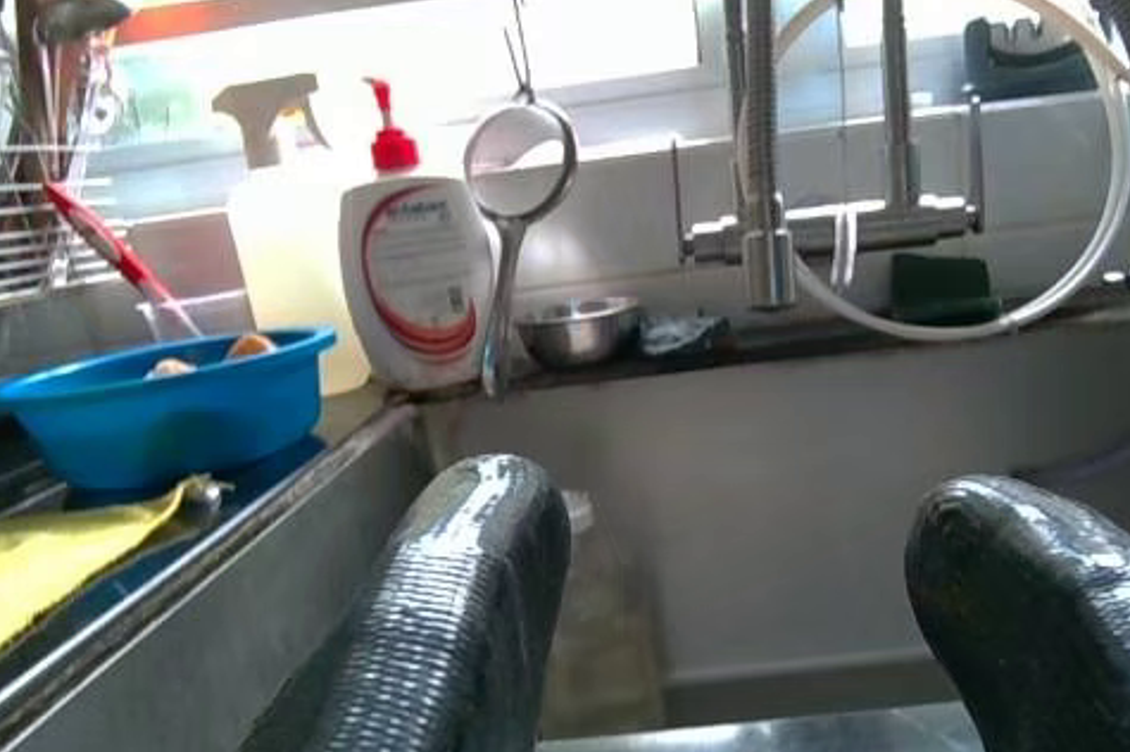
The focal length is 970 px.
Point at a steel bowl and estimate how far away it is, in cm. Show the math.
Position in the image: (584, 331)
Opposite edges: (523, 339), (639, 326)
Apparent size = sqrt((639 - 523)^2 + (339 - 326)^2) = 117 px
True size: about 7.2 cm
Distance from the camera = focal length * true size / apparent size = 970 * 7.2 / 117 = 59.7 cm
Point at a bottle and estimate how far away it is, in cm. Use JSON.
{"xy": [281, 210], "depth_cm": 60.0}
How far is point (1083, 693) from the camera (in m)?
0.069
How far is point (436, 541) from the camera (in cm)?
7.6
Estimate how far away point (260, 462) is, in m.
0.473
